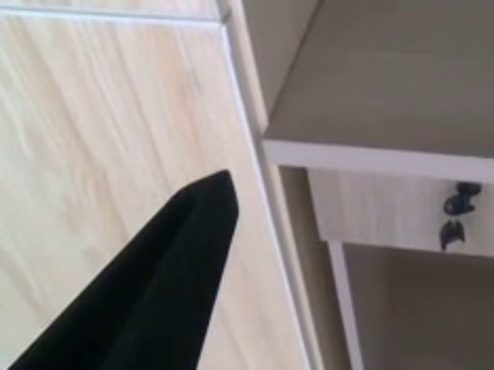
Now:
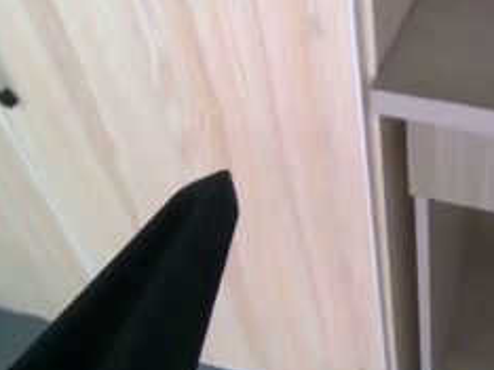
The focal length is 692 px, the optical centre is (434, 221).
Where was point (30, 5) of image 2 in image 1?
out of view
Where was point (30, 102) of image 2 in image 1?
out of view
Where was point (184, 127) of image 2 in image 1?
[66, 196]
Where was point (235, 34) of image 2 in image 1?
[106, 96]
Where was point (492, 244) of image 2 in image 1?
[420, 265]
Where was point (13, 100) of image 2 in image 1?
out of view
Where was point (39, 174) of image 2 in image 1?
out of view
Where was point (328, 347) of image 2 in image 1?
out of view
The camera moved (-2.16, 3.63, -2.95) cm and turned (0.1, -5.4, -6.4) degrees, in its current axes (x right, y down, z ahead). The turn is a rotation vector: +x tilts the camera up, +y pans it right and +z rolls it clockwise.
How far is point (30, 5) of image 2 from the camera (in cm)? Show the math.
Same point in image 1: out of view, so can't triangulate
Depth by eye ≈ 59.0 cm
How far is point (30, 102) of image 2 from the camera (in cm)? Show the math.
Same point in image 1: out of view, so can't triangulate
Depth by eye ≈ 67.9 cm
